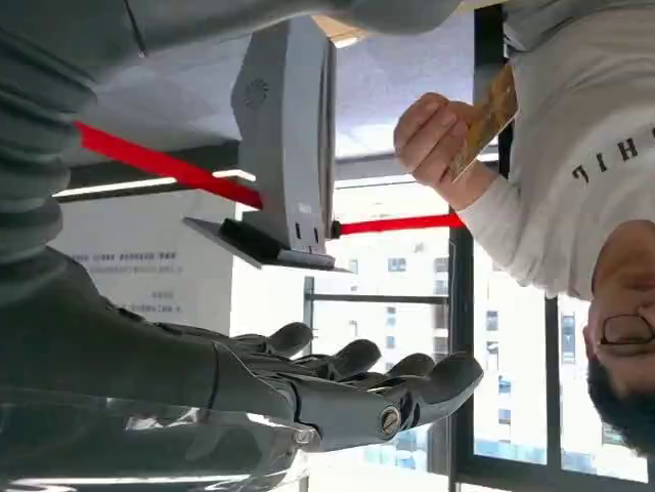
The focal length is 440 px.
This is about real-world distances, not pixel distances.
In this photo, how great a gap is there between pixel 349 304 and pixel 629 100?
3.06m

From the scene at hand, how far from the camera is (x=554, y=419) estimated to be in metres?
2.69

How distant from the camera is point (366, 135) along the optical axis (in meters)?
3.02

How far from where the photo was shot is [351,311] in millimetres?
3601

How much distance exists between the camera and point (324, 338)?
145.28 inches

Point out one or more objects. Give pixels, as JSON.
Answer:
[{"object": "tan card", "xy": [485, 120]}]

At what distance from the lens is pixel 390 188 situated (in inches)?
146.72

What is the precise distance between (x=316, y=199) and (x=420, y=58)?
41.77 inches

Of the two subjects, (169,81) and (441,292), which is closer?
(169,81)

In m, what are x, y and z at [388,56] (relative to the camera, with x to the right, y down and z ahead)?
(0.280, -0.860, 2.004)

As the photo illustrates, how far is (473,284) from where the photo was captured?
307.9 centimetres

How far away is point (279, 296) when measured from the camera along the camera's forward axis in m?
3.42

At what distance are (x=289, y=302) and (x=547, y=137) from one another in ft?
9.68

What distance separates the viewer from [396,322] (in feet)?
11.19

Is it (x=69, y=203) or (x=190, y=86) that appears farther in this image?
(x=69, y=203)

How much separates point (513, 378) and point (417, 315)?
2.686 feet

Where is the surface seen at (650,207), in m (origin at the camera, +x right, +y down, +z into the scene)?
(0.486, -0.058, 0.628)

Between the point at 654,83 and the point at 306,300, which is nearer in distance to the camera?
the point at 654,83
